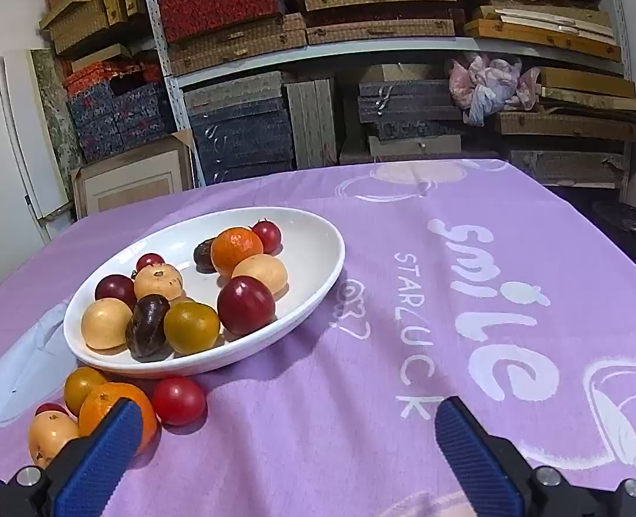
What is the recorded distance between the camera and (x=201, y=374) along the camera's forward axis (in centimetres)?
21.4

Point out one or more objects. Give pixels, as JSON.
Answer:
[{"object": "loose fruits", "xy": [96, 415]}]

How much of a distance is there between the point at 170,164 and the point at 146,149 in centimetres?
13.6

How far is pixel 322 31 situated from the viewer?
110.1 cm

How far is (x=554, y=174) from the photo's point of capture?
1.118m

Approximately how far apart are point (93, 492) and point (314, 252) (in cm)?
27.7

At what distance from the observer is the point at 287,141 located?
135.1cm

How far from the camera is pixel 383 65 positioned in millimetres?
1170

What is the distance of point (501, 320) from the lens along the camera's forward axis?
0.239 metres

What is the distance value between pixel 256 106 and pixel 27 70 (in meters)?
1.123

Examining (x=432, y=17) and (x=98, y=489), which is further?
(x=432, y=17)

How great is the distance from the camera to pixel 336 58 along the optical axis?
4.165ft

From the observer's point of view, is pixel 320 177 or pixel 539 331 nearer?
pixel 539 331

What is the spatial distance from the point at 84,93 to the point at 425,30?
1.505 m

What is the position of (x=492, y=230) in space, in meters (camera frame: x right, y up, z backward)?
(0.196, 0.035, -0.366)

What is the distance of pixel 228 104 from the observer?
4.249ft

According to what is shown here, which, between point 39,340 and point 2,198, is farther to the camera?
point 2,198

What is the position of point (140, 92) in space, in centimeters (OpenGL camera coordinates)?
(-75.2, 76.1, -131.6)
